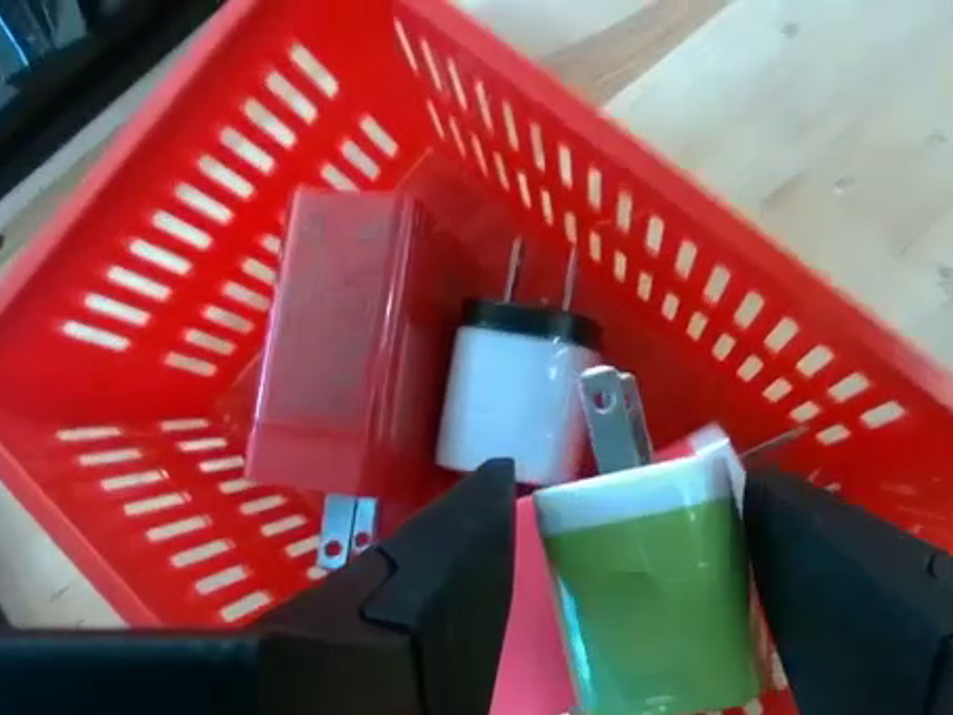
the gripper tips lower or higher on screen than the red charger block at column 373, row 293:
Lower
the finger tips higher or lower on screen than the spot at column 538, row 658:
Higher
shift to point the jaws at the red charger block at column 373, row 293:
Left 4 centimetres, up 3 centimetres
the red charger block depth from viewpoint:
12 centimetres
